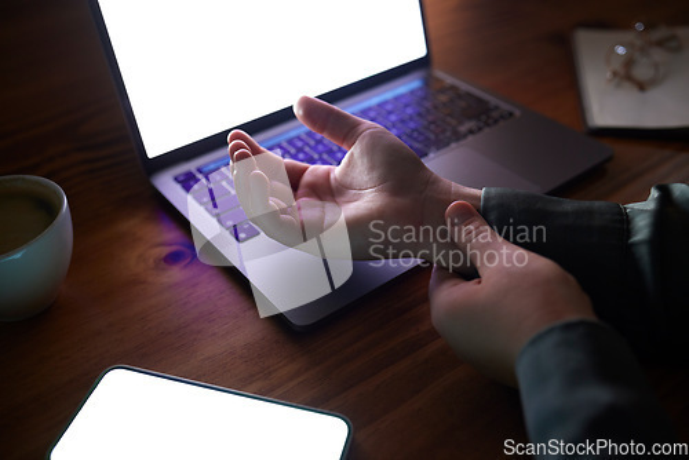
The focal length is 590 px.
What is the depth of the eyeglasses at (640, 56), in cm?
72.7
